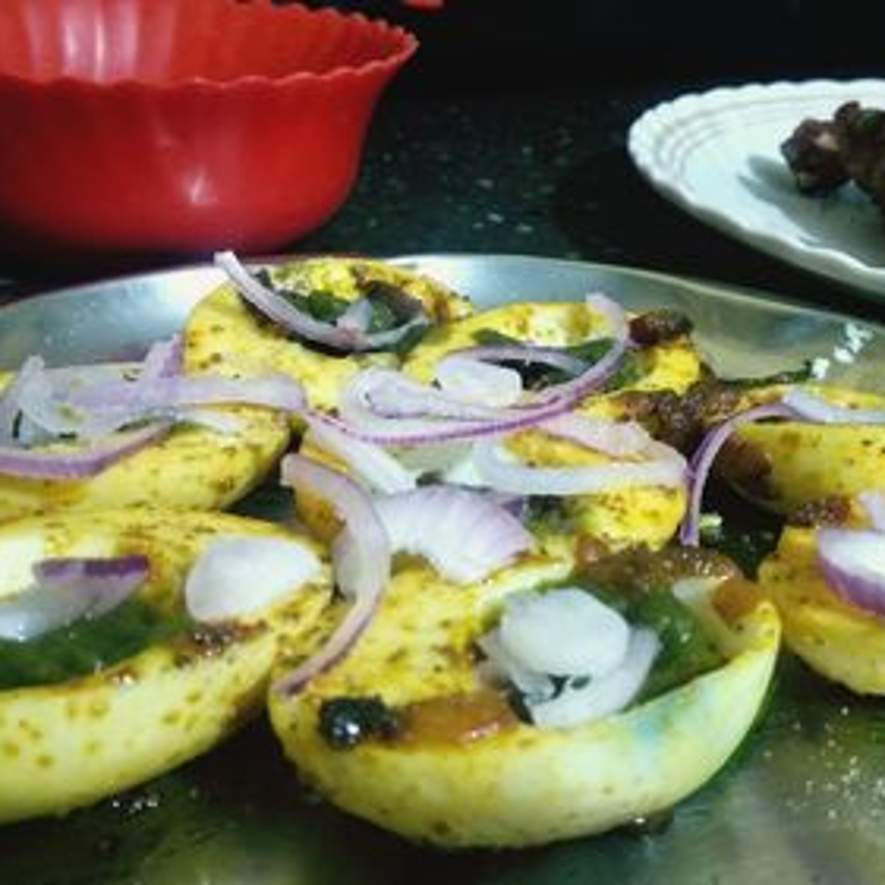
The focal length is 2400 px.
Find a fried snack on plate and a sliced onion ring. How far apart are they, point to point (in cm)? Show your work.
Fried snack on plate: at (527, 722), depth ≈ 27.5 cm
Sliced onion ring: at (348, 562), depth ≈ 30.1 cm
Difference across the image ≈ 2.9 cm
Depth difference = 30.1 − 27.5 = 2.6 cm
Straight-line distance = √(difference across the image² + depth difference²) = √(2.9² + 2.6²) = 3.9 cm
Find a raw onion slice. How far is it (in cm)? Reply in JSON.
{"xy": [461, 407], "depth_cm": 34.0}
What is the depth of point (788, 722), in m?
0.307
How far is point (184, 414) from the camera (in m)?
0.338
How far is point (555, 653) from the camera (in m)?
0.283
